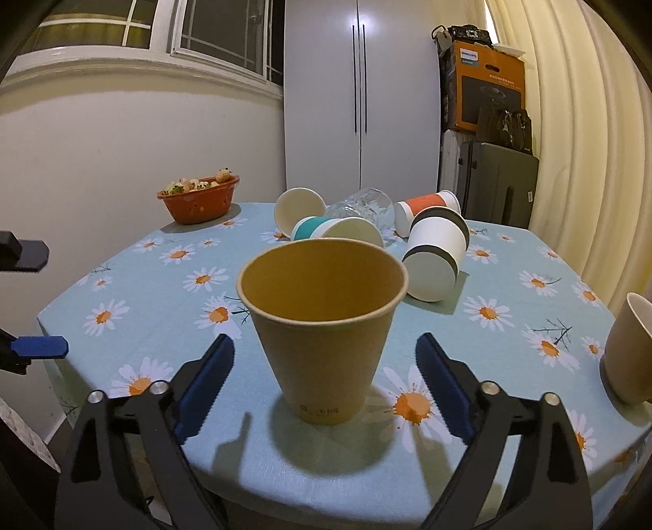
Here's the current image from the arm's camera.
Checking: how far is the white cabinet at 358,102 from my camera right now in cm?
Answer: about 128.5 cm
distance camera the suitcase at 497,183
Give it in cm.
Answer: about 87.6 cm
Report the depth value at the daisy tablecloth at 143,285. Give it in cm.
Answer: about 25.2 cm
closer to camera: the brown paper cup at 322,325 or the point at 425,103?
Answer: the brown paper cup at 322,325
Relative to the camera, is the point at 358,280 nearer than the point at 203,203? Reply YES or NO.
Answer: YES
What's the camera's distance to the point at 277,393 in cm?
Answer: about 14.2 cm
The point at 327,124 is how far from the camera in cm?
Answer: about 140.1 cm
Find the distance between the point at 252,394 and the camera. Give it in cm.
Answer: about 14.0 cm
